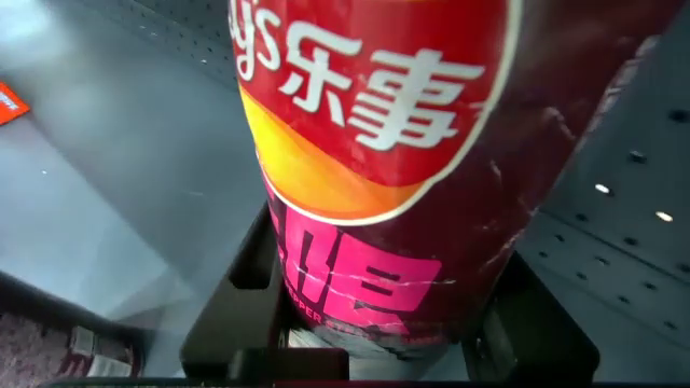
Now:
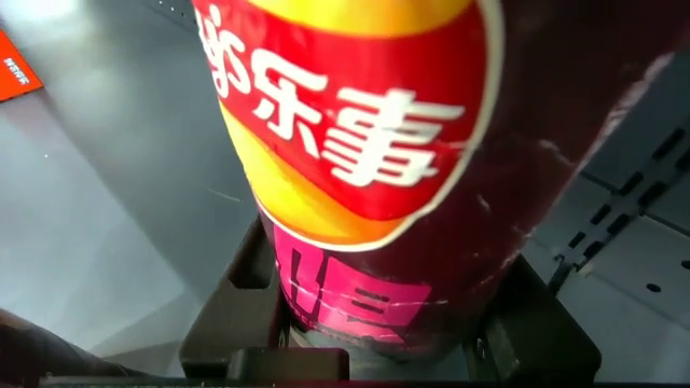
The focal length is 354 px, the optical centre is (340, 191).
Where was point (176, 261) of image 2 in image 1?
[160, 247]
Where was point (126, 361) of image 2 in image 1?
[131, 322]
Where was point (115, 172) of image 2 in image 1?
[104, 180]
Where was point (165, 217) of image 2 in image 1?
[148, 213]
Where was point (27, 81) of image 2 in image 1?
[16, 107]
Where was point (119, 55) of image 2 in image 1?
[92, 73]
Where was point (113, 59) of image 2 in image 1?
[88, 78]
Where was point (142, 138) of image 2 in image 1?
[122, 149]
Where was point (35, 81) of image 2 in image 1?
[22, 106]
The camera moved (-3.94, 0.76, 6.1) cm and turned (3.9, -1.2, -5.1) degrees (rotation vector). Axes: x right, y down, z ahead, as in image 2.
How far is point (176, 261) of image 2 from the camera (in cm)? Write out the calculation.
Match in image 1: (160, 247)
Lens distortion: small
With the camera's turn undone = (160, 247) rotated by (-3.9, 1.2, 5.1) degrees = (162, 255)
Disparity in x = 162 - 176 = -14 px
Pixels from centre = 162 - 340 = -178 px
Depth = (focal length * move right - pixels from centre * move ahead) / disparity = (354 * (-3.94) - (-178) * 6.1) / (-14) = (-1394.76 - (-1085.8)) / (-14) = -308.96 / (-14) = 22.1 cm
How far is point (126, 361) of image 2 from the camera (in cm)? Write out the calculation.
Match in image 1: (131, 322)
Lens distortion: small
With the camera's turn undone = (131, 322) rotated by (-3.9, 1.2, 5.1) degrees = (124, 329)
Disparity in y = 329 - 361 = -32 px
Pixels from centre = 329 - 191 = 138 px
Depth = (focal length * move down - pixels from centre * move ahead) / disparity = (354 * 0.76 - 138 * 6.1) / (-32) = (269.04 - 841.8) / (-32) = -572.76 / (-32) = 17.9 cm
